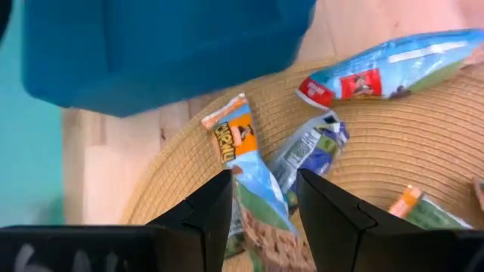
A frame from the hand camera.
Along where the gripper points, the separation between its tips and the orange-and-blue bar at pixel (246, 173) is 3.7 cm.
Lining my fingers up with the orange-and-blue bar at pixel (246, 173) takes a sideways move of 0.9 cm to the left.
